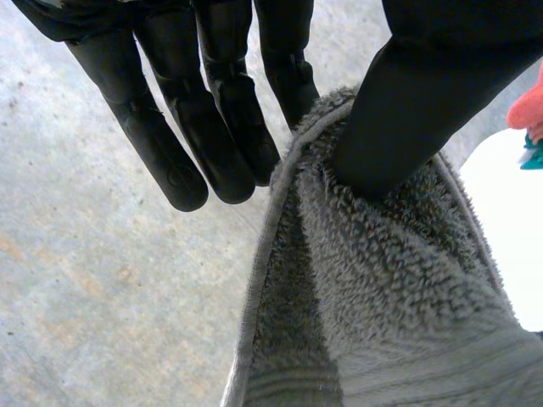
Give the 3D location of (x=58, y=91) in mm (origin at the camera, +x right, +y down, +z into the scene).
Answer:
(-406, -218, 629)

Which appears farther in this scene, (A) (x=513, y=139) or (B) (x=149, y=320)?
(A) (x=513, y=139)

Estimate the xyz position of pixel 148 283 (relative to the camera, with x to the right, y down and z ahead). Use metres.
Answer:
(-0.239, 0.149, 0.638)

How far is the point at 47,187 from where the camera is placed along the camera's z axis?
0.61 metres

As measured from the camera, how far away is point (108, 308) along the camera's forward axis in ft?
2.02

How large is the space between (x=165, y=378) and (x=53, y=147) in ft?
1.59

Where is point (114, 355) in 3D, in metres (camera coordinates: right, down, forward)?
(-0.292, 0.276, 0.609)

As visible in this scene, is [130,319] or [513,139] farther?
[513,139]

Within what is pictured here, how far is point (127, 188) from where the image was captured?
0.65m

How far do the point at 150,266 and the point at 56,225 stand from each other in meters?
0.18

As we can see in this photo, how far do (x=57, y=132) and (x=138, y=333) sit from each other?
408mm

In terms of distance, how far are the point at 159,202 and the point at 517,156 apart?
77.6 cm

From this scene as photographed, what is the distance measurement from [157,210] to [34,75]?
0.34 m

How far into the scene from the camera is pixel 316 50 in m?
0.80

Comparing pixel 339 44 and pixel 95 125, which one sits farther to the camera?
pixel 339 44

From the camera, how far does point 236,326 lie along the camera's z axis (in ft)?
2.22

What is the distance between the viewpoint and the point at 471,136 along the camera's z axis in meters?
0.92

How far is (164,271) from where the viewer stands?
25.54 inches

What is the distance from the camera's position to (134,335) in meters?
0.62

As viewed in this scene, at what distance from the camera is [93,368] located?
23.55 inches

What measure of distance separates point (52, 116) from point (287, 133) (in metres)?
0.47
